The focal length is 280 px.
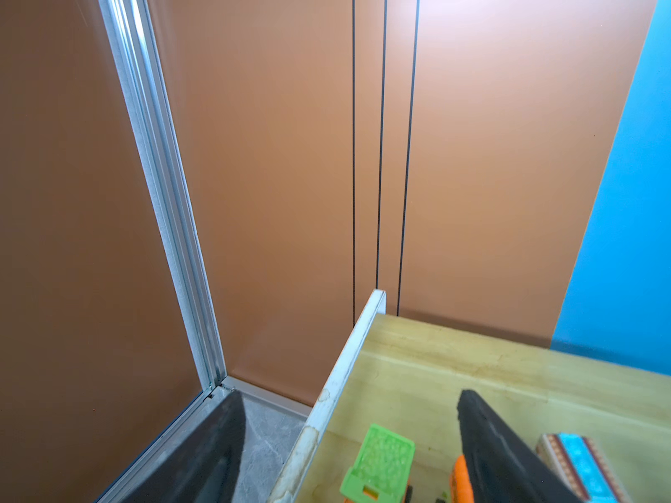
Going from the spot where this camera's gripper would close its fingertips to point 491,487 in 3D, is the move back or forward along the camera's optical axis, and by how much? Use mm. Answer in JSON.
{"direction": "back", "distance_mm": 18}

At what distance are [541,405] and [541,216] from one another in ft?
0.677

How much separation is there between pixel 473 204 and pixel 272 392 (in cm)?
56.6

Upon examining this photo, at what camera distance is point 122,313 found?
0.494 m

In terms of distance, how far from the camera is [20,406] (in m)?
0.397

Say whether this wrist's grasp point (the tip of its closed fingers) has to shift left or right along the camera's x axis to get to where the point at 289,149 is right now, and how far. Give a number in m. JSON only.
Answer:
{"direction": "left", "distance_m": 0.071}

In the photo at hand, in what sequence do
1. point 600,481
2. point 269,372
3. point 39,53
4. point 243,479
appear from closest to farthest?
point 600,481, point 39,53, point 243,479, point 269,372

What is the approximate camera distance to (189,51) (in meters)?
0.417

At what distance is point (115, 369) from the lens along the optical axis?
49.6 centimetres

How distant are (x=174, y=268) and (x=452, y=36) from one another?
561 mm

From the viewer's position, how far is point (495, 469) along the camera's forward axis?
7.1 cm

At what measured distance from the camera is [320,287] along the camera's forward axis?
48.3cm

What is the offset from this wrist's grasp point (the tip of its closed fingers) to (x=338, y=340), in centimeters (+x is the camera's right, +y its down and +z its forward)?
(0.2, 10.0, 41.5)

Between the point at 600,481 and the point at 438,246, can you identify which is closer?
the point at 600,481

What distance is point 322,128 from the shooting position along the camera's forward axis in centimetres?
37.8

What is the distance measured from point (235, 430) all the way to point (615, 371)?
0.914 ft

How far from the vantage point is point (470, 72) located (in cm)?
28.9

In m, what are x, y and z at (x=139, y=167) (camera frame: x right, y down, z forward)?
(-0.319, -0.129, 0.477)

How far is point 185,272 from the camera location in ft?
1.858

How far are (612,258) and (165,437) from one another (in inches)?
29.83

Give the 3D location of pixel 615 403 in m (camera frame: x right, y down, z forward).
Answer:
(0.194, 0.099, 0.188)

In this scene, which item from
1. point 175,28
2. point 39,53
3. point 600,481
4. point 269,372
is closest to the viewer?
point 600,481

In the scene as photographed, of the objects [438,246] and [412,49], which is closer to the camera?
[412,49]

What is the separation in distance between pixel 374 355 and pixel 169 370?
1.719 ft

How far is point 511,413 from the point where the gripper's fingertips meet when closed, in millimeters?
155

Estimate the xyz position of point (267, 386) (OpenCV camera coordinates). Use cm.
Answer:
(-14.9, 28.2, 65.0)

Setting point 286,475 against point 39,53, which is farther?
point 39,53
